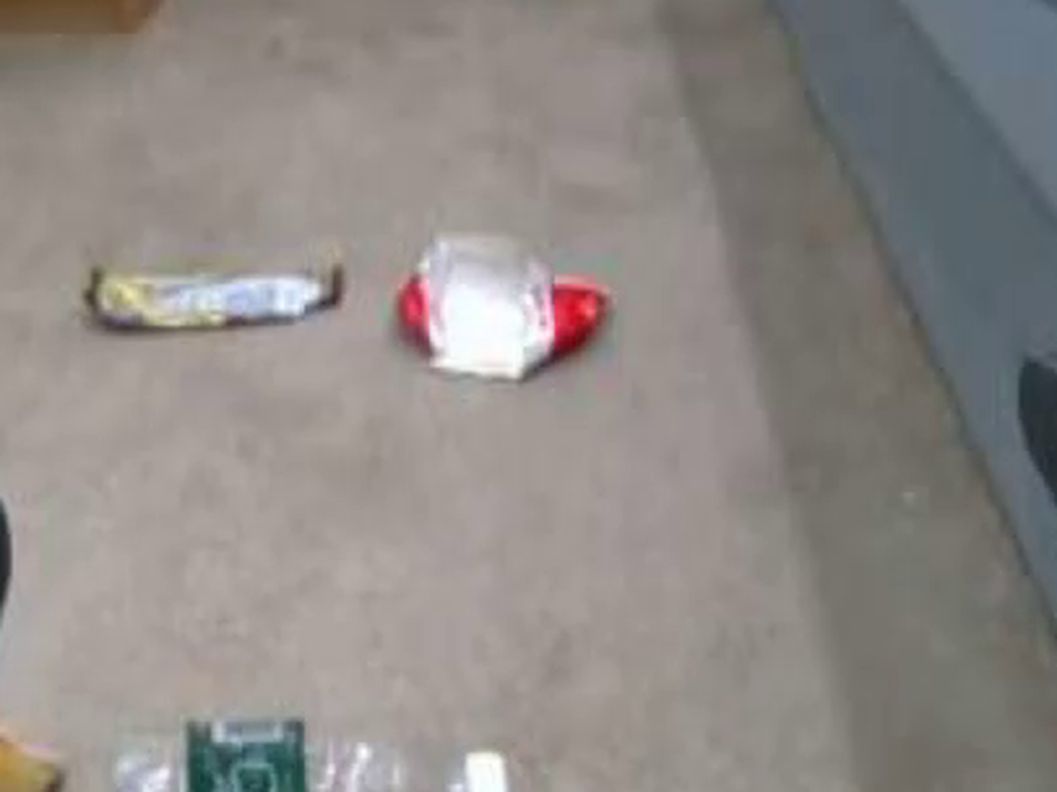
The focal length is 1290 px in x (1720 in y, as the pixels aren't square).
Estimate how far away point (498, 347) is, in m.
0.932
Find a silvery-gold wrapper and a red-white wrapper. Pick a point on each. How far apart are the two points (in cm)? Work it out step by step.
Silvery-gold wrapper: pixel (212, 298), depth ≈ 101.8 cm
Red-white wrapper: pixel (498, 306), depth ≈ 93.9 cm
Difference in the image plane ≈ 22.3 cm
Depth difference = 101.8 − 93.9 = 7.9 cm
Straight-line distance = √(difference in the image plane² + depth difference²) = √(22.3² + 7.9²) = 23.7 cm
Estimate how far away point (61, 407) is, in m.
0.909
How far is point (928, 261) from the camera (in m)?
0.882
